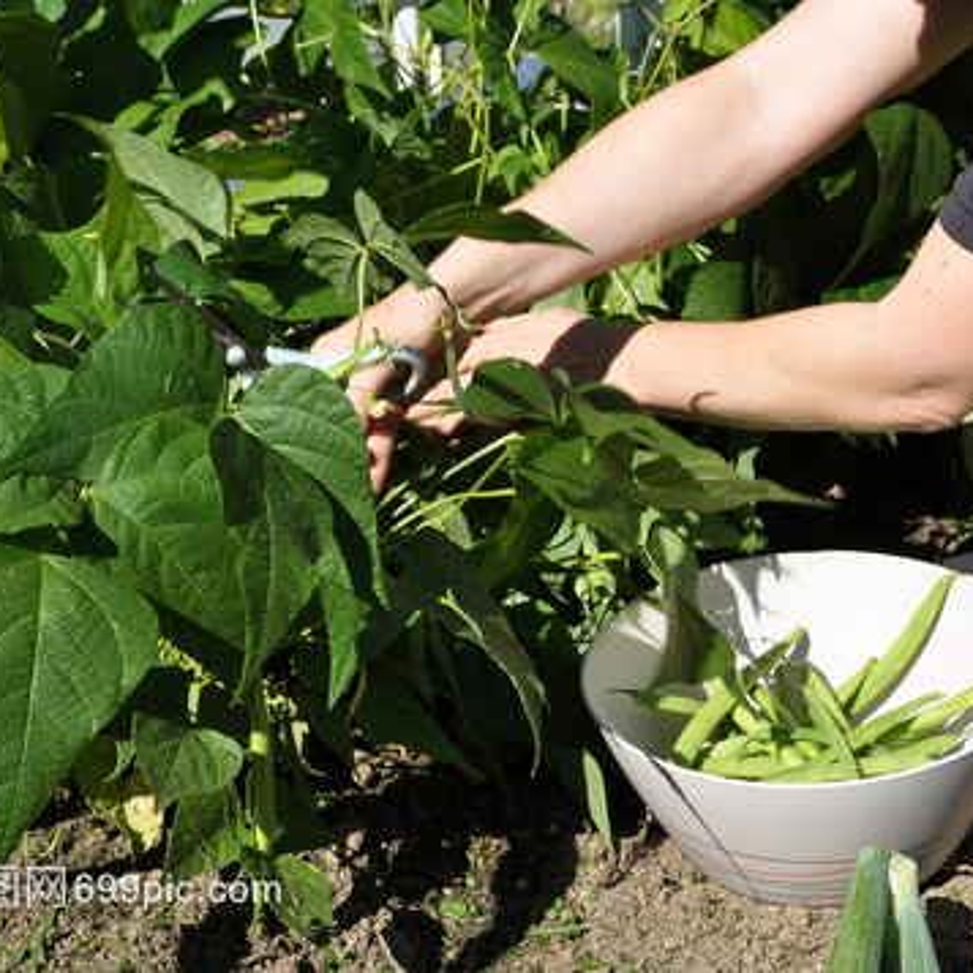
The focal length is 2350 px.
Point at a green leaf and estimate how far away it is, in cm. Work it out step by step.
Location: (350, 489)
Endpoints: (295, 366), (355, 674)
Size in pixels = √((355 − 295)² + (674 − 366)²) = 314 px
True size ≈ 13.9 cm
Distance = focal length × true size / size in pixels = 2350 × 13.9 / 314 = 104.0 cm
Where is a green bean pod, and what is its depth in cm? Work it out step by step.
Location: (903, 650)
Endpoints: (854, 715), (955, 576)
Size in pixels = √((955 − 854)² + (715 − 576)²) = 172 px
True size ≈ 9.9 cm
Distance = focal length × true size / size in pixels = 2350 × 9.9 / 172 = 135.3 cm
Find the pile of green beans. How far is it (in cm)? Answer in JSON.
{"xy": [819, 712], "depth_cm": 126.1}
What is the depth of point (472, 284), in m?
1.31
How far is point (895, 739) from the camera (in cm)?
131.0
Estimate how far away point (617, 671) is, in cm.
132.7
